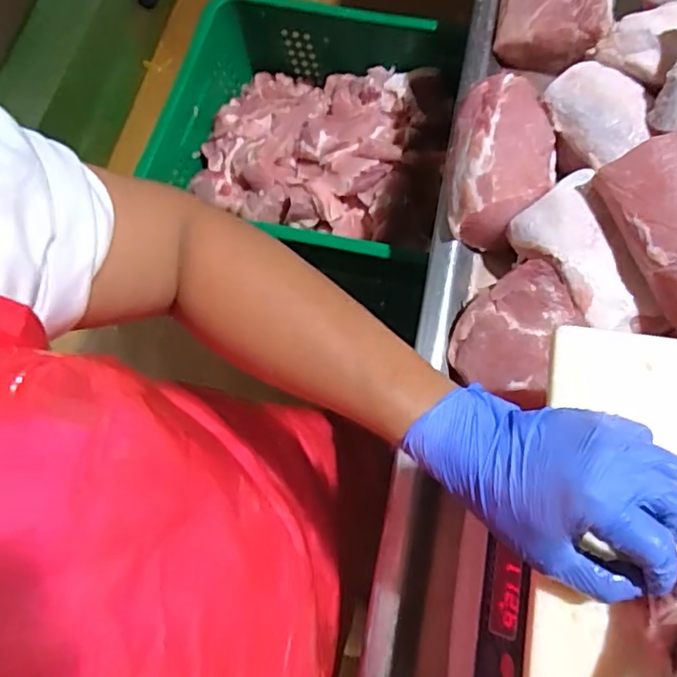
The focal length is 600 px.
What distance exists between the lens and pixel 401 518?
1.786 ft

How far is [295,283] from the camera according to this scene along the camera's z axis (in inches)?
14.90

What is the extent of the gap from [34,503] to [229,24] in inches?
31.27

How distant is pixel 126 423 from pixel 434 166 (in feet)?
2.11

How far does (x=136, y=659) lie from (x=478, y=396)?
8.41 inches

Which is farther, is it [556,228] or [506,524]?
[556,228]

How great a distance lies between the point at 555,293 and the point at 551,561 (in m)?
0.26

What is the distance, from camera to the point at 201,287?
36.9cm

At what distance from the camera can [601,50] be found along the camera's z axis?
0.57m

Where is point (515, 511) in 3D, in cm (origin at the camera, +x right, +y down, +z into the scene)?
(9.8, 9.3, 32.0)

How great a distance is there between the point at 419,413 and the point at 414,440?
0.053 ft

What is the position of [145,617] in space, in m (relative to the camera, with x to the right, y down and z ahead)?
(-0.067, 0.101, 0.242)

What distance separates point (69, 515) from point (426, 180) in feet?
2.19

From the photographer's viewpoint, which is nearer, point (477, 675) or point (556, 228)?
point (477, 675)

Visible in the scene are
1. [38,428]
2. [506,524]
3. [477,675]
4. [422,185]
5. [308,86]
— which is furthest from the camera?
[308,86]

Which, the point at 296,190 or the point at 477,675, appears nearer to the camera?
the point at 477,675

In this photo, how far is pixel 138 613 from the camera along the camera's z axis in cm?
23.9

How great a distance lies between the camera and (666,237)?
46.5 cm

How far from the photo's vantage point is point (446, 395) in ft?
1.16

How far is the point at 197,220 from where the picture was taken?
1.234ft

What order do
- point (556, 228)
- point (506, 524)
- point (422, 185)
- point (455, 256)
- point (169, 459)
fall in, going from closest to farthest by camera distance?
point (169, 459) → point (506, 524) → point (556, 228) → point (455, 256) → point (422, 185)

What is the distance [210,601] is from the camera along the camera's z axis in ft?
0.92

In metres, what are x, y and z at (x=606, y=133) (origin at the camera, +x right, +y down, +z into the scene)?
(0.260, -0.198, 0.535)
